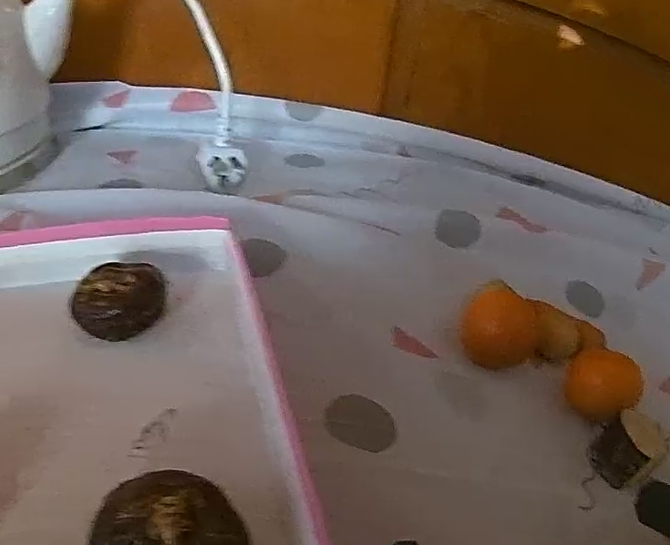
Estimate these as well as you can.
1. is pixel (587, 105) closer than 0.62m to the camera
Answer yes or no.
Yes
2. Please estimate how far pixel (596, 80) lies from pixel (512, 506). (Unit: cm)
42.1
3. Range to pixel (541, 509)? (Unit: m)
0.203
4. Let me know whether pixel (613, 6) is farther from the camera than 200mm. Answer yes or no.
Yes
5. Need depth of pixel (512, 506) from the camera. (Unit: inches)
7.9
